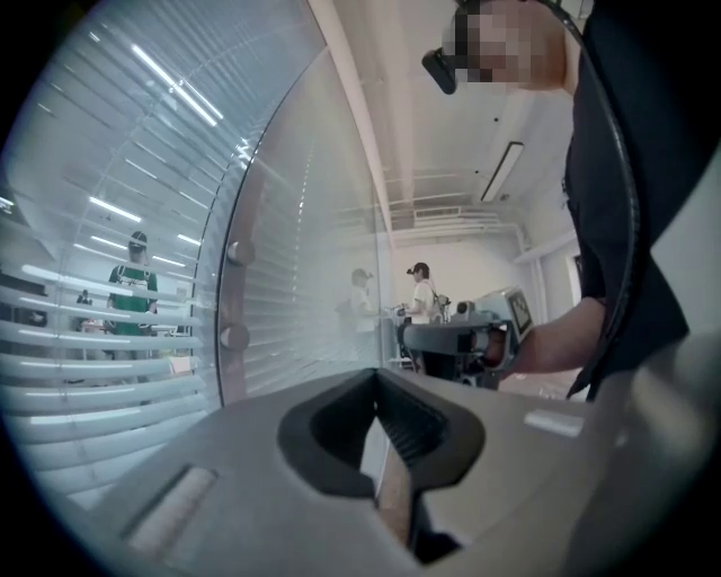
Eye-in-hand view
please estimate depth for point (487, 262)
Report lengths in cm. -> 305.3 centimetres.
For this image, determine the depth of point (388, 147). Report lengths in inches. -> 79.3 inches.
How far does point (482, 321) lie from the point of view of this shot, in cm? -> 18.6 centimetres.
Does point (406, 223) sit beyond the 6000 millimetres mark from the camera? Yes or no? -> No.
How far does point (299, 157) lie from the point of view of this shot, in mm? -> 328 millimetres.
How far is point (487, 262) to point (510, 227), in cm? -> 88.1 centimetres.
